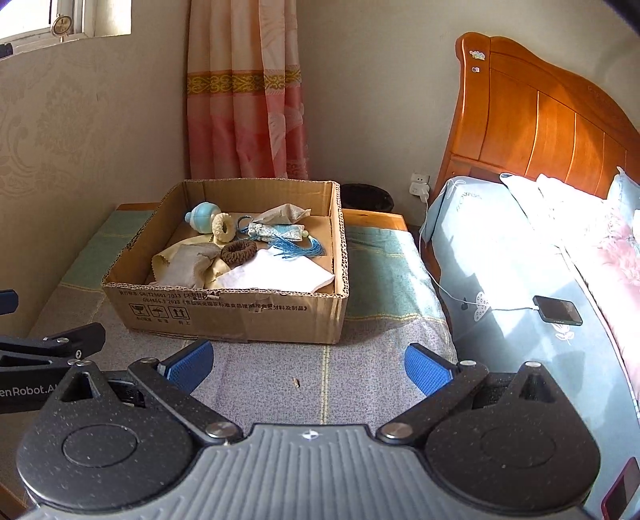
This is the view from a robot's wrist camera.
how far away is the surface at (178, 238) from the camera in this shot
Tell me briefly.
41.4 centimeters.
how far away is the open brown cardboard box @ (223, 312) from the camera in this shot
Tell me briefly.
27.5 centimeters.
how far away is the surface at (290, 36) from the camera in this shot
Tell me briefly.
69.4 centimeters.
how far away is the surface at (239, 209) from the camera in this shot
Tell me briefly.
47.4 centimeters.
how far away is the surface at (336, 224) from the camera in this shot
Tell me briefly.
37.5 centimeters.
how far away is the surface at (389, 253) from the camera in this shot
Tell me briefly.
44.4 centimeters.
